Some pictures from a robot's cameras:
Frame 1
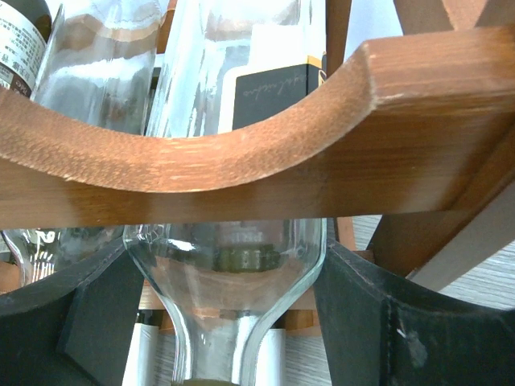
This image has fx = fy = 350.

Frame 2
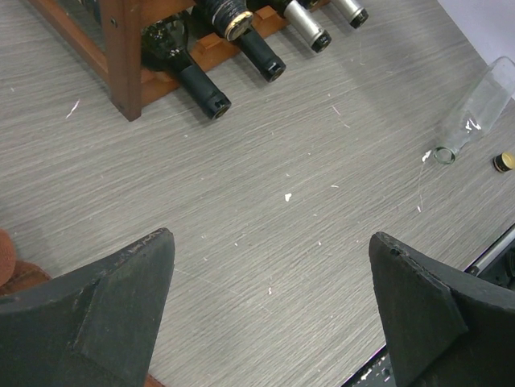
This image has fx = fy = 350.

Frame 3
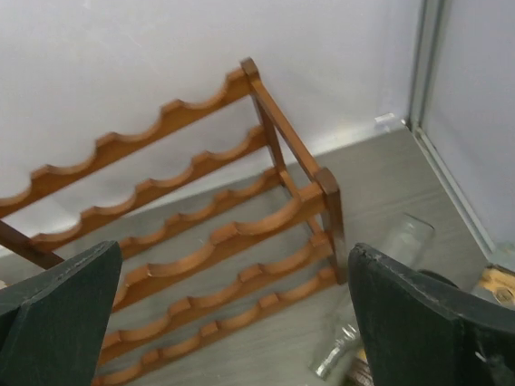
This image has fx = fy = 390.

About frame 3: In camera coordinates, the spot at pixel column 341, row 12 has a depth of 550 mm.
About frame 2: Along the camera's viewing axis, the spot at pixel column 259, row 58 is 406 mm out.
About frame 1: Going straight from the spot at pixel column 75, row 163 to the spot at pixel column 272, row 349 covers 208 mm.
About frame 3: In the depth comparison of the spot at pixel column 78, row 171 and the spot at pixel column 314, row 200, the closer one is the spot at pixel column 314, row 200.
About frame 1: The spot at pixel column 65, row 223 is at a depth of 83 mm.
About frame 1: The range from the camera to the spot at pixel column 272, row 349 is 236 mm.
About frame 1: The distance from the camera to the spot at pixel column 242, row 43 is 125 mm.
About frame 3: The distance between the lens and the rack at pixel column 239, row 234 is 386 mm.
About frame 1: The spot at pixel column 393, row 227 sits 123 mm from the camera.
